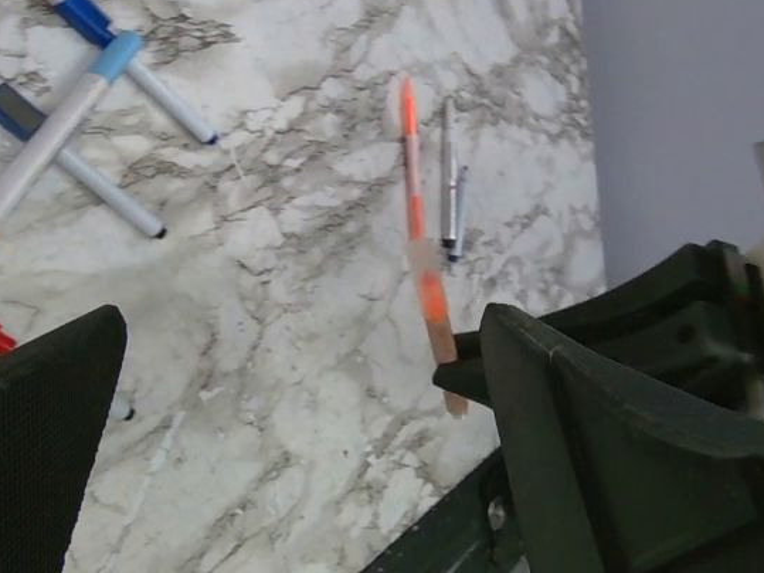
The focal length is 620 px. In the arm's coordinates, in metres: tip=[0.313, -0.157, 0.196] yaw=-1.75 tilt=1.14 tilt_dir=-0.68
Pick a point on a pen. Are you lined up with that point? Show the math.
Pen: pixel (53, 134)
Spot straight below the gripper: (14, 296)
Offset right in the image ≈ 0.007 m
Offset up in the image ≈ 0.071 m
Image right, in the arm's axes = (cos(yaw), sin(yaw)) = (cos(-1.75), sin(-1.75)) = (-0.178, -0.984)
Image up, in the arm's axes = (-sin(yaw), cos(yaw)) = (0.984, -0.178)
Move = offset right * image right + offset up * image up = 0.007 * (-0.178, -0.984) + 0.071 * (0.984, -0.178) = (0.069, -0.020) m
Goal = tip + move = (0.313, -0.157) + (0.069, -0.020) = (0.382, -0.177) m
Length of the move = sqrt(0.069^2 + (-0.020)^2) = 0.072 m
Lined up (within 0.02 m)? 0.072 >= 0.02, so no
